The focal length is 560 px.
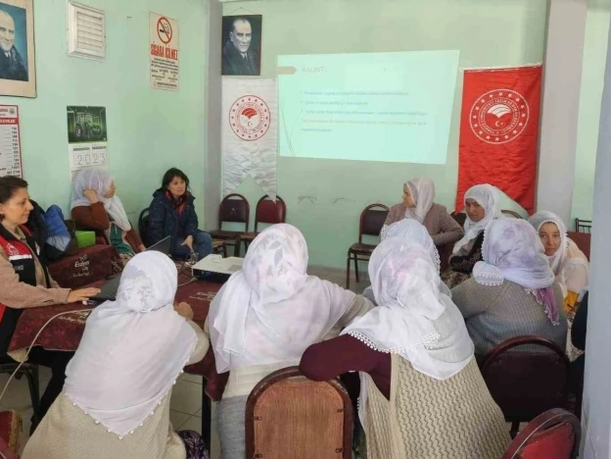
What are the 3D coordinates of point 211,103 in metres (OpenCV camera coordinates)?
(-0.88, -1.18, 5.25)

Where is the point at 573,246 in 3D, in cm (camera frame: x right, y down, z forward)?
(152, 10, 321)

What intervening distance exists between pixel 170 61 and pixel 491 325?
366 cm

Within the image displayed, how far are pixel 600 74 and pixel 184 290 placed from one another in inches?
143

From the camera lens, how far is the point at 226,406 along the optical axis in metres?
1.67

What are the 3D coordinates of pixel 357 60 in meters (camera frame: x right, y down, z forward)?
(0.46, -1.47, 4.92)

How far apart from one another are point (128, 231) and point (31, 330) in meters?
1.97

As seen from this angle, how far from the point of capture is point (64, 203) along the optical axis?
3.72 m

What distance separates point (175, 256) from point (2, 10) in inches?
77.0

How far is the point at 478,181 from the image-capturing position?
188 inches

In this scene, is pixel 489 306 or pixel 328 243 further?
pixel 328 243

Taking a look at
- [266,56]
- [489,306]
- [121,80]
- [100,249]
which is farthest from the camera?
[266,56]

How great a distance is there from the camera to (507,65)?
14.9 feet

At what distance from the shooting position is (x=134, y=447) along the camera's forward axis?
59.5 inches

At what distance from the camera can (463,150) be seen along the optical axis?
4.78m

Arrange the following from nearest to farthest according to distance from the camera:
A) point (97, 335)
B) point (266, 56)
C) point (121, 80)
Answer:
1. point (97, 335)
2. point (121, 80)
3. point (266, 56)

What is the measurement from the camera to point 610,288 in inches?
50.7

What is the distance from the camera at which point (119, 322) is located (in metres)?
1.54

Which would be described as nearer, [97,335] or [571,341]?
[97,335]

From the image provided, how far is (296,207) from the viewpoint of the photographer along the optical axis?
17.6ft

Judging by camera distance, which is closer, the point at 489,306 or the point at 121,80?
the point at 489,306

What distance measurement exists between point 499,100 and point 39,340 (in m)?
3.87

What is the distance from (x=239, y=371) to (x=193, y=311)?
0.57 metres
